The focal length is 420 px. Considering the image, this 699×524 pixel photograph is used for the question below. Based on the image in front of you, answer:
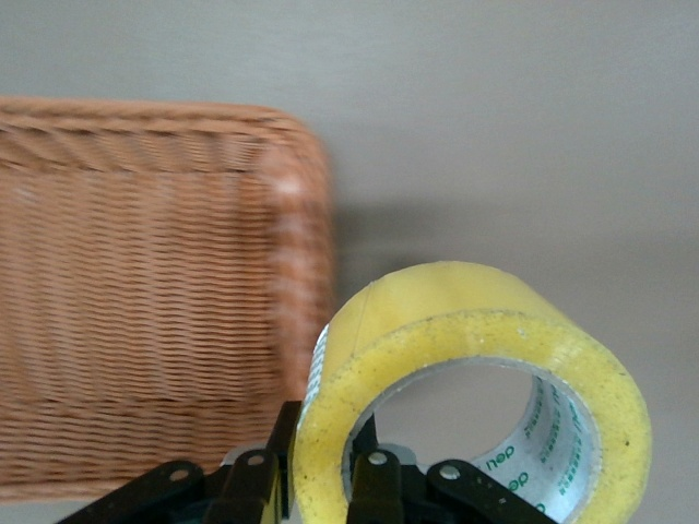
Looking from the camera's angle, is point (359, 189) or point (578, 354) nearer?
point (578, 354)

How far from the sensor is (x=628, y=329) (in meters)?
0.337

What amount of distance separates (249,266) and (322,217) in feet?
0.284

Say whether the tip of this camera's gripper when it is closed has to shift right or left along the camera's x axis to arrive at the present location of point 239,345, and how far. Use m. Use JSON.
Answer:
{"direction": "left", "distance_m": 0.073}

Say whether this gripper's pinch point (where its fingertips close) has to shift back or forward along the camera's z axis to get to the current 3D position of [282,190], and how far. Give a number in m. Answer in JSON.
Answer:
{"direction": "forward", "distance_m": 0.090}

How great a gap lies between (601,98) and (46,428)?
1.471 ft

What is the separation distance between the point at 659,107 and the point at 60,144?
14.99 inches

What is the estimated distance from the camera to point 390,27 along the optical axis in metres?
0.259

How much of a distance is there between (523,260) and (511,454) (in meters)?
0.174

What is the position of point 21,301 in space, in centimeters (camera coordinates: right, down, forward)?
(-22.8, 2.4, 28.8)

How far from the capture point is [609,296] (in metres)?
0.327

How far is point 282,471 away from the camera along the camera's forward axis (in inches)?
4.95

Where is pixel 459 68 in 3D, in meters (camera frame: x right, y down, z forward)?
(0.068, -0.127, 0.269)

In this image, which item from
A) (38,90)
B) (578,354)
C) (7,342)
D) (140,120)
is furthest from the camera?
(7,342)

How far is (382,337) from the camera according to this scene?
0.113m

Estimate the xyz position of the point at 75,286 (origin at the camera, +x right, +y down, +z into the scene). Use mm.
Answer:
(-190, 14, 288)

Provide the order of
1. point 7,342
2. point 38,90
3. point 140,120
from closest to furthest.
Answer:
point 140,120 < point 38,90 < point 7,342

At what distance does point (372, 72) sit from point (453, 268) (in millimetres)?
173

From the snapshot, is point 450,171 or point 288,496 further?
point 450,171

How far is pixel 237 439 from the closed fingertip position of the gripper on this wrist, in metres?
0.167

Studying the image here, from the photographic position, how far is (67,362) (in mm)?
305

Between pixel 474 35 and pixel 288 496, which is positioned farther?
pixel 474 35

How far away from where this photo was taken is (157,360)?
1.021ft

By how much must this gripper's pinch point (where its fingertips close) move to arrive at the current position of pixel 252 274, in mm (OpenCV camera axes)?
(-60, -57, 133)

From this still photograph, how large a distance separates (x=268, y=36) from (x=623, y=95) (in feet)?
0.776

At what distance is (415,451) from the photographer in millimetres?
355

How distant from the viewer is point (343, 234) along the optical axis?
11.61 inches
